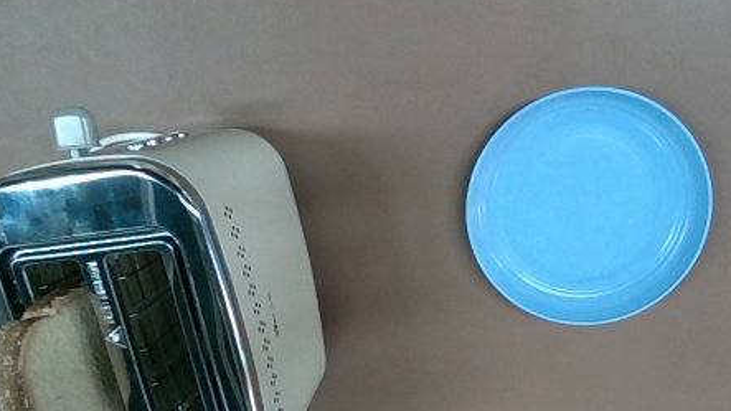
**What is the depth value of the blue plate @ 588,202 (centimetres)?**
53.4

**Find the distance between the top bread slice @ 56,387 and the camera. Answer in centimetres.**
37.6

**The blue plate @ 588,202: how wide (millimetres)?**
200

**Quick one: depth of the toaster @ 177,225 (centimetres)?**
37.1

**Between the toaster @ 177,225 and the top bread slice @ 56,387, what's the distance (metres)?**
0.121

